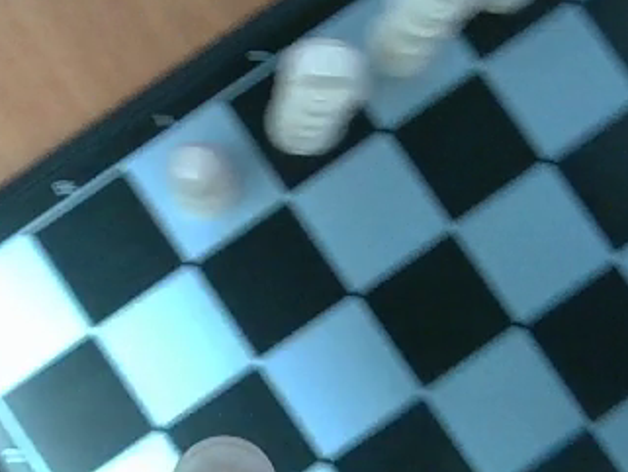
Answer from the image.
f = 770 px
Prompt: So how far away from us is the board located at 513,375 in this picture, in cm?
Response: roughly 21.0 cm

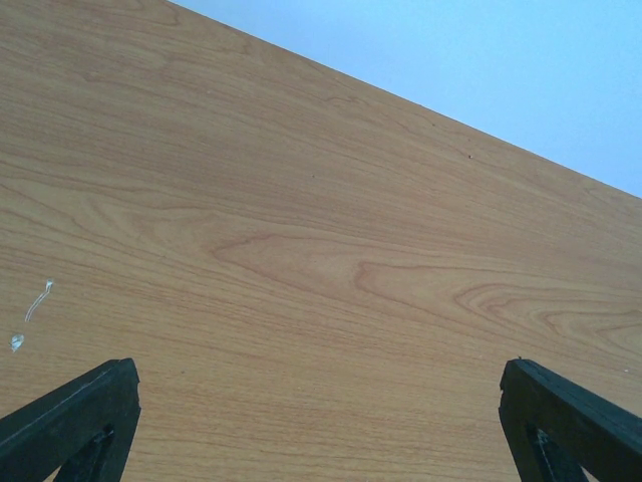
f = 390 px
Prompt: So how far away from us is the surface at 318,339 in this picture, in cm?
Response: roughly 26.7 cm

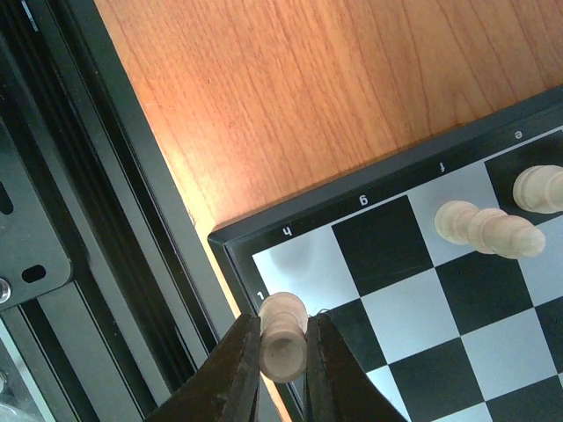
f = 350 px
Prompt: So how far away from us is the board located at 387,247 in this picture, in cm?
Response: roughly 13.5 cm

